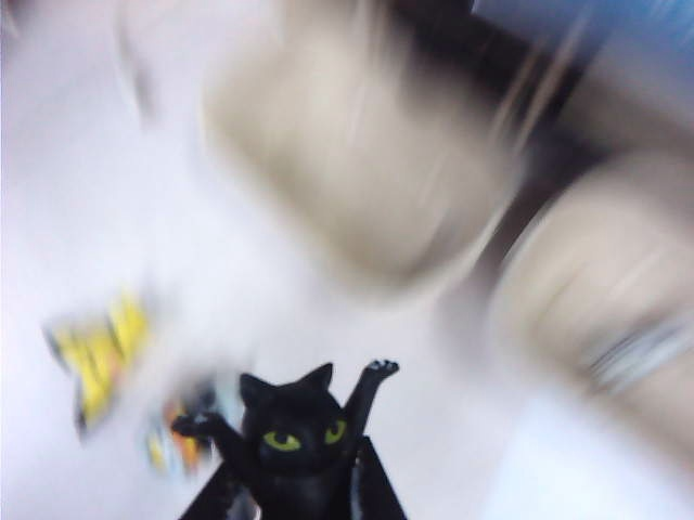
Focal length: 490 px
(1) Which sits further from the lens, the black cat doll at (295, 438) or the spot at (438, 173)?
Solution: the spot at (438, 173)
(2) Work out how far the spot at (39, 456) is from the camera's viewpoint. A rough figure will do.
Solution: ~30 centimeters
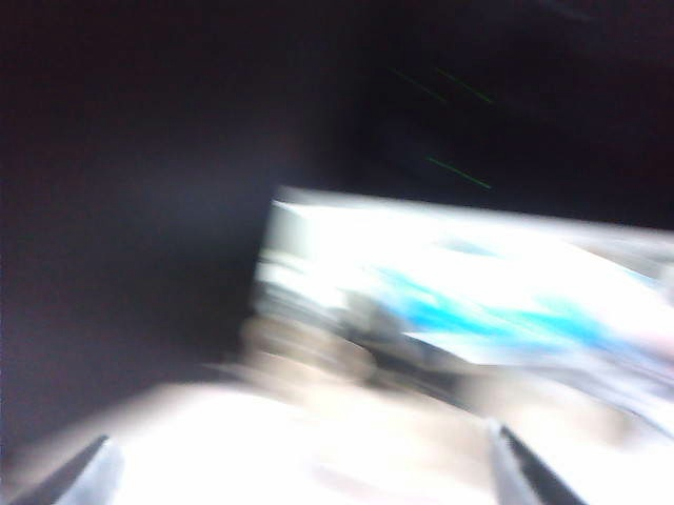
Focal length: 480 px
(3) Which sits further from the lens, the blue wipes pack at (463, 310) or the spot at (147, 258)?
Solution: the blue wipes pack at (463, 310)
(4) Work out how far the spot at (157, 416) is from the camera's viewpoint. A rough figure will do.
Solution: ~52 centimeters
